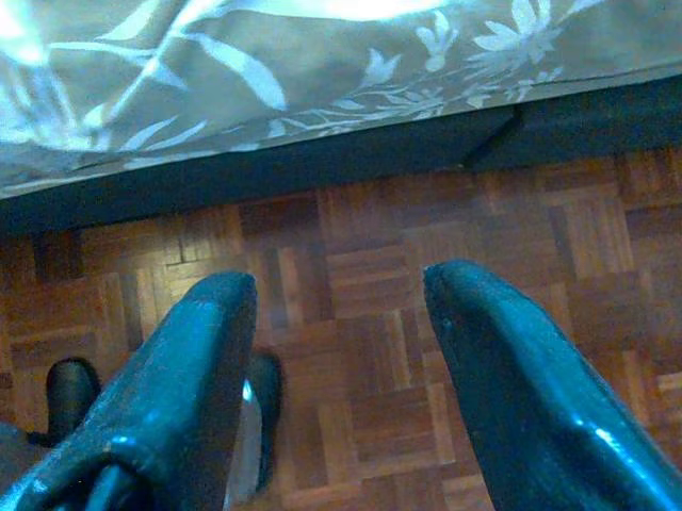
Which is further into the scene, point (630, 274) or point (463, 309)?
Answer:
point (630, 274)
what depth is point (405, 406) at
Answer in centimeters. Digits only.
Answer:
69.6
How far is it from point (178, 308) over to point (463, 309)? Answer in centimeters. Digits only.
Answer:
5.1
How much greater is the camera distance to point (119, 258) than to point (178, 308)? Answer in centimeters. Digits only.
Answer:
60.8
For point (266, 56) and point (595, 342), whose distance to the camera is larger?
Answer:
point (595, 342)
